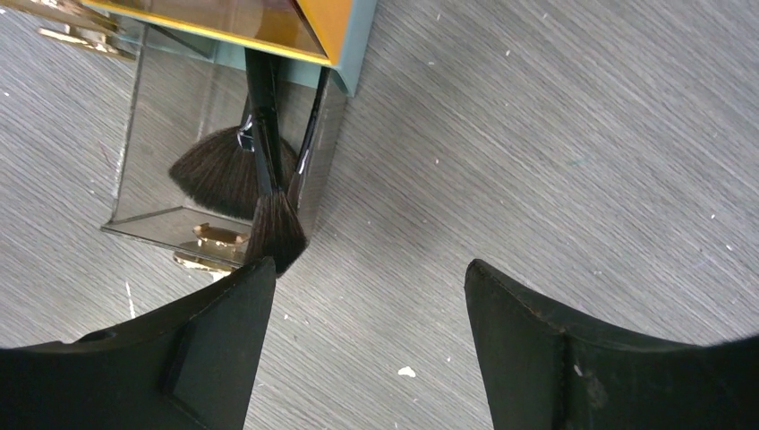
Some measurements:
### If the camera image were flipped horizontally, on which side of the gold handle at (x=80, y=38) would the brush at (x=277, y=241) appear, left or right?
Left.

### If some code reports x(the gold handle at (x=80, y=38)) > x(the brush at (x=277, y=241)) for this photo, which way across the image, left or right, does its x-axis run?
Left.

